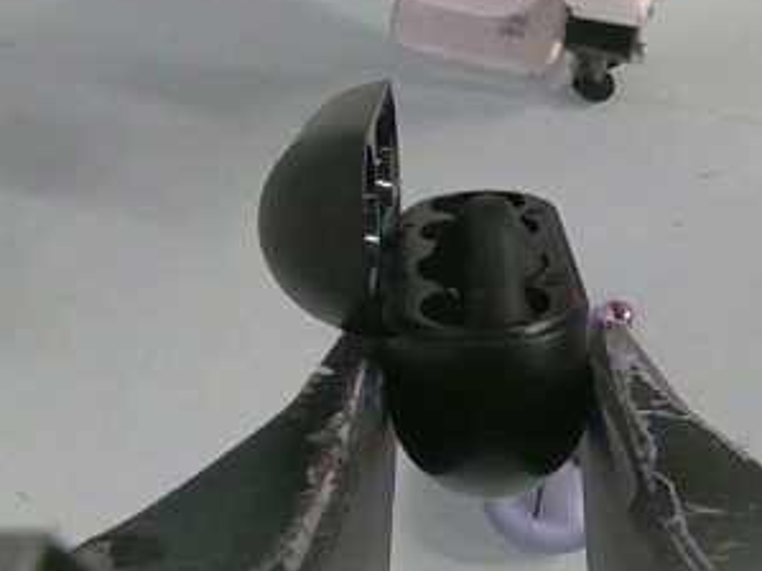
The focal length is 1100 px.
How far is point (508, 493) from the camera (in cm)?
12.9
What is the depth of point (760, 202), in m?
0.434
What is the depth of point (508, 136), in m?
0.434
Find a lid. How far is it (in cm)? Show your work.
Pixel: (327, 205)
Opposite edges: (261, 206), (398, 206)
Size in pixels = 398 - 261 = 137 px
Actual size ≈ 1.6 cm
Depth = focal length * actual size / size in pixels = 1100 * 1.6 / 137 = 12.8 cm
